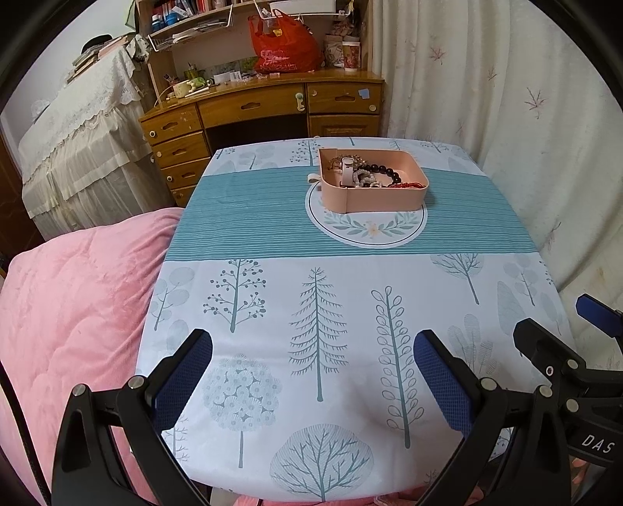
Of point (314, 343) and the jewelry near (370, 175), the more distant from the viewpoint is the jewelry near (370, 175).
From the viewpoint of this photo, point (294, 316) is twenty-seven centimetres away.
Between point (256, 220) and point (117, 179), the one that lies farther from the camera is point (117, 179).
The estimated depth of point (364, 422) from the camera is twenty centimetres.
